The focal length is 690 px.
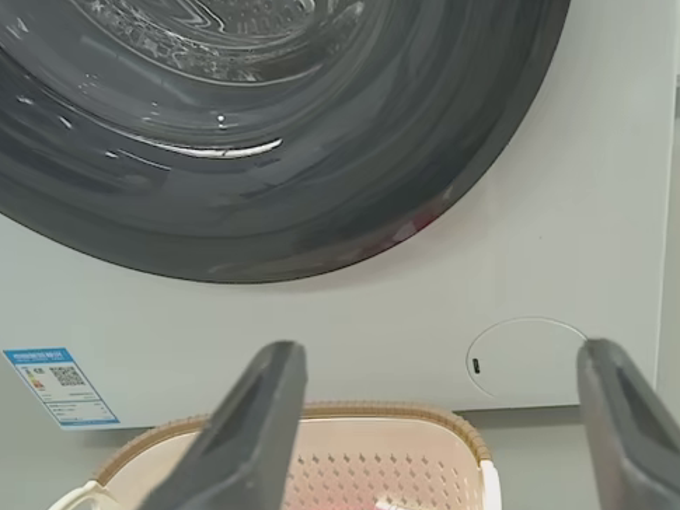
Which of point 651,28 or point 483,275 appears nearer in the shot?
point 651,28

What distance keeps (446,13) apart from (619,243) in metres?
0.207

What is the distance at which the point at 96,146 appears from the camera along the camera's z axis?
533mm

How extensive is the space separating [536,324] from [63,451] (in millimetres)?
557

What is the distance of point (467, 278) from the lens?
53.2 centimetres

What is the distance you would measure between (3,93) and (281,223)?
0.681 feet

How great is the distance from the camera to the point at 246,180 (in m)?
0.507

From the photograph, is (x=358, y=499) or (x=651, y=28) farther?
(x=358, y=499)

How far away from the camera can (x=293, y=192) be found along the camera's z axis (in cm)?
49.8

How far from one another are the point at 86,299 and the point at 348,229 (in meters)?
0.254

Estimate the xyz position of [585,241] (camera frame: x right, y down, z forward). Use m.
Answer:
(0.182, -0.011, 0.495)

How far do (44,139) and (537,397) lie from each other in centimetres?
43.2

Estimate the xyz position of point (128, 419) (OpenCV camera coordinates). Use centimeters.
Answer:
(-20.2, 16.2, 69.8)

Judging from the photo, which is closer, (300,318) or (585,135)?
(585,135)

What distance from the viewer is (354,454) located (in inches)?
19.92

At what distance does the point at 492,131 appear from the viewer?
44.0cm

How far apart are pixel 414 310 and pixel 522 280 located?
92mm

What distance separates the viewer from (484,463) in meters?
0.407

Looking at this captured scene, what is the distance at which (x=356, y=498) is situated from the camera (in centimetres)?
52.9

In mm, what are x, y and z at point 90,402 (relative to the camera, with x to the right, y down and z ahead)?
(-234, 143, 693)

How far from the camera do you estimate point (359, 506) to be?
1.745 ft
